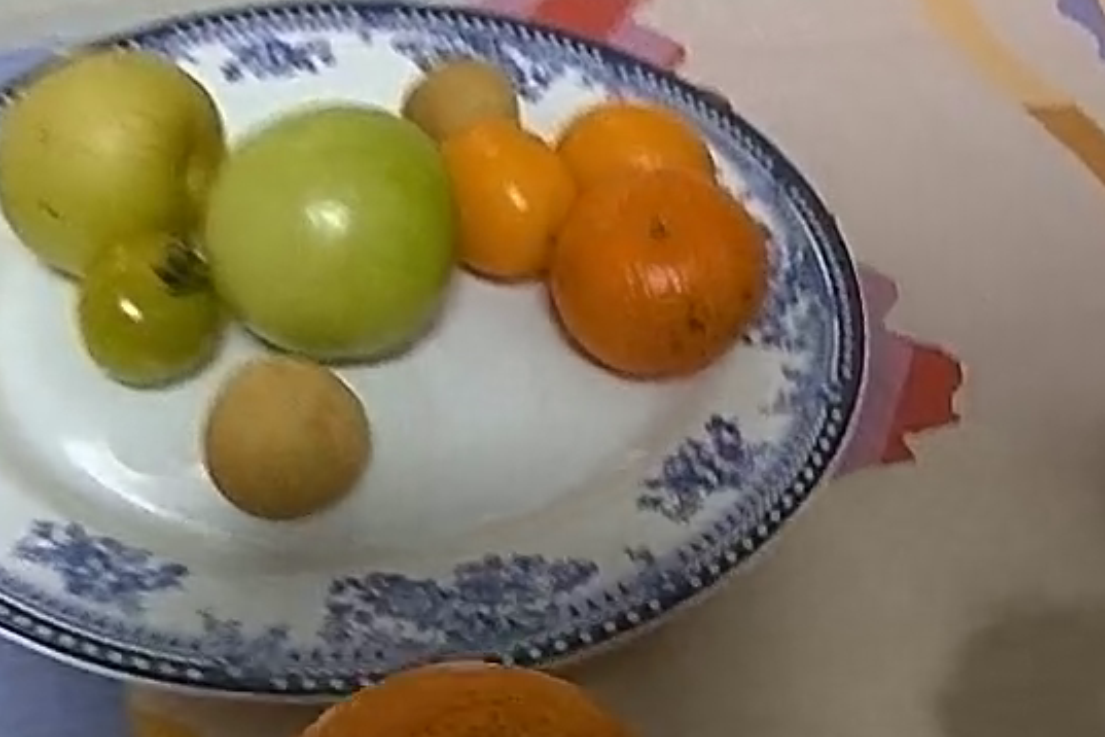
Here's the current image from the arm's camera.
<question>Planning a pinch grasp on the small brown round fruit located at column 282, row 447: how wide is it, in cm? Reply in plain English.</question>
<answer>2.8cm</answer>
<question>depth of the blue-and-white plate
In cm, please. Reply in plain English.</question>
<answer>The blue-and-white plate sits about 22.1cm away.</answer>
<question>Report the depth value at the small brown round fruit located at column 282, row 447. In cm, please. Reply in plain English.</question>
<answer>The small brown round fruit located at column 282, row 447 sits about 20.8cm away.</answer>
